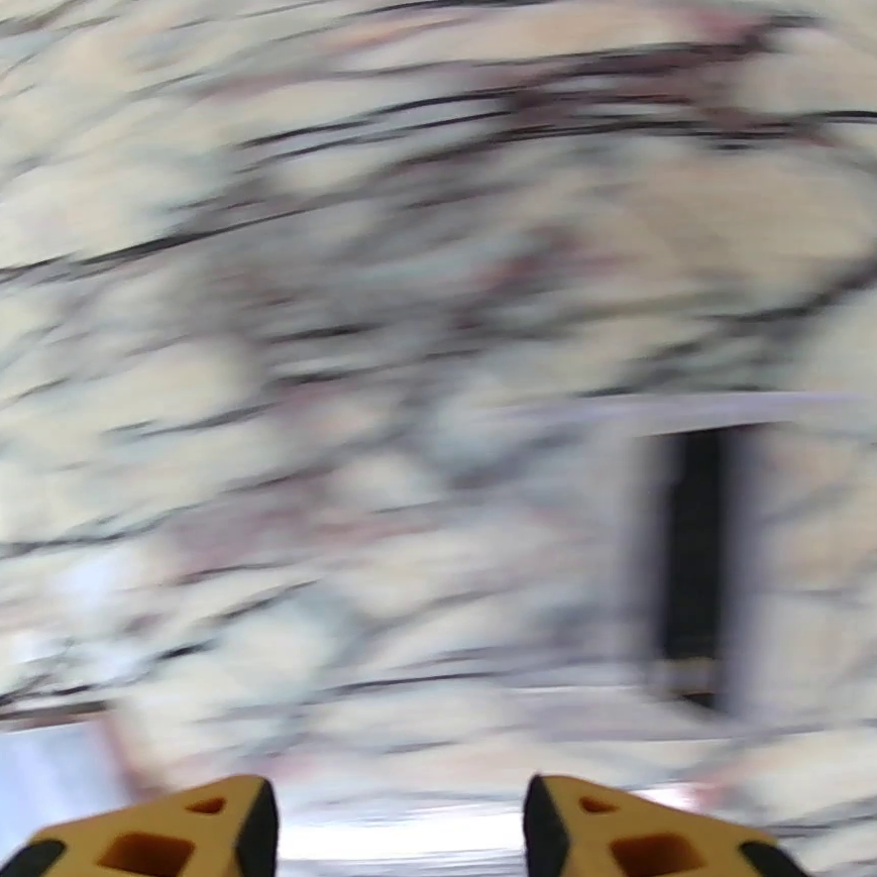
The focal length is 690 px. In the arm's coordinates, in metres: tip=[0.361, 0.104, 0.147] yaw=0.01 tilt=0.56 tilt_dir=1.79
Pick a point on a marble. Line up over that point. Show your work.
Marble: pixel (212, 245)
Where the gripper would land: (474, 583)
Gap right in the picture ≈ -0.109 m
Gap up in the picture ≈ 0.138 m
Picture right, in the arm's axes = (cos(yaw), sin(yaw)) = (cos(0.01), sin(0.01)) = (1.000, 0.010)
Picture up, in the arm's axes = (-sin(yaw), cos(yaw)) = (-0.010, 1.000)
Move = gap right × picture right + gap up × picture up = -0.109 × (1.000, 0.010) + 0.138 × (-0.010, 1.000) = (-0.110, 0.137) m
New position = tip + move = (0.361, 0.104) + (-0.110, 0.137) = (0.251, 0.241) m
Length of the move = √((-0.110)² + 0.137²) = 0.176 m
Lined up before moving (within 0.02 m)? 0.176 ≥ 0.02, so no
